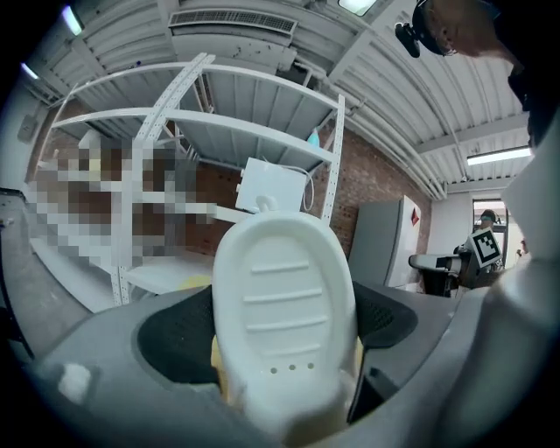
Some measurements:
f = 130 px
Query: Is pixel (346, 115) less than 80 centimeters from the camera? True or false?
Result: false
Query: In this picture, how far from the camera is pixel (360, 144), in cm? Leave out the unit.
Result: 150.8
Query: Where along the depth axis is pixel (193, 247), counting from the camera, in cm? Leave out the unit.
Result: 101.9
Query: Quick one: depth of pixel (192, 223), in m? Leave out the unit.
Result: 1.015
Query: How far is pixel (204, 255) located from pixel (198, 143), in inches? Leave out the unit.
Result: 34.5
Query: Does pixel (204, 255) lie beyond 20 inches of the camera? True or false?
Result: true
